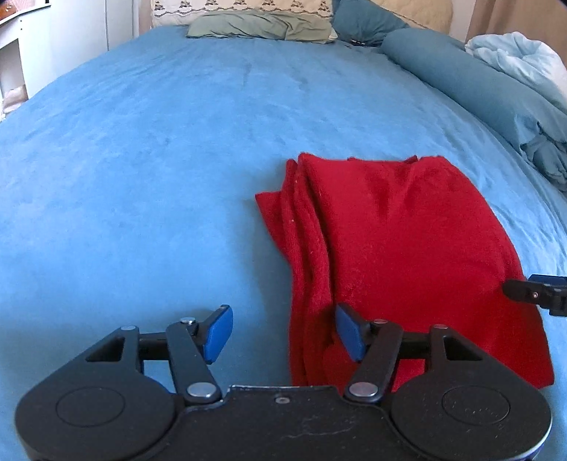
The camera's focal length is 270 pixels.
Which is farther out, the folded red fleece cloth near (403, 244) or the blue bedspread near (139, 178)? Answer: For the folded red fleece cloth near (403, 244) versus the blue bedspread near (139, 178), the deeper object is the blue bedspread.
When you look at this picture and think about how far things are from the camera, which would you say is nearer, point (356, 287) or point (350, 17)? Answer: Depth-wise, of point (356, 287) and point (350, 17), the nearer is point (356, 287).
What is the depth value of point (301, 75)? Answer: The picture puts point (301, 75) at a depth of 52.7cm.
